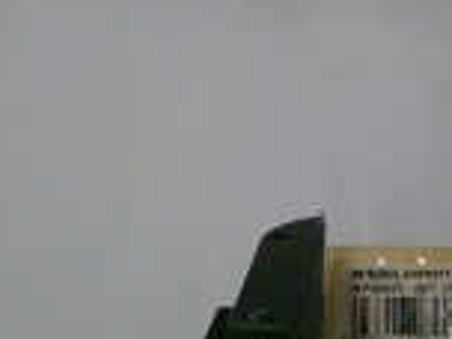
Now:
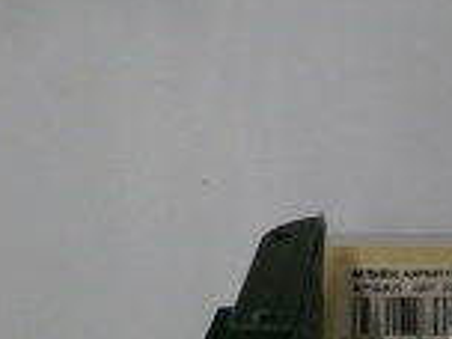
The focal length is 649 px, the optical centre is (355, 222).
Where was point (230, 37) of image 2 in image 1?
out of view
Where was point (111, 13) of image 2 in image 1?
[379, 9]
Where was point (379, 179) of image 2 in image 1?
out of view
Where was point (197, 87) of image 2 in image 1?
out of view
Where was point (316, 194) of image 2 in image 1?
out of view
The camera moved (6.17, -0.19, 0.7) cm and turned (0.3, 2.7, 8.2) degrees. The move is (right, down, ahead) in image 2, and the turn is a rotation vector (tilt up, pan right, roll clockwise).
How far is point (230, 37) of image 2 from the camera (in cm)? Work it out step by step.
Match in image 1: out of view, so can't triangulate
Depth by eye: about 19.0 cm
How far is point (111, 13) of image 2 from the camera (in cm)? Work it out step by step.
Match in image 1: (379, 9)
Lens distortion: small
Corrected for the turn = (379, 9) rotated by (-0.3, -2.7, -8.2) degrees = (318, 14)
Shift in x = 318 - 111 = 207 px
Pixels from centre = 318 - 355 = -37 px
Depth = (focal length * move right - pixels from centre * move ahead) / shift = (649 * 6.17 - (-37) * 0.7) / 207 = (4004.33 - (-25.9)) / 207 = 4030.23 / 207 = 19.5 cm
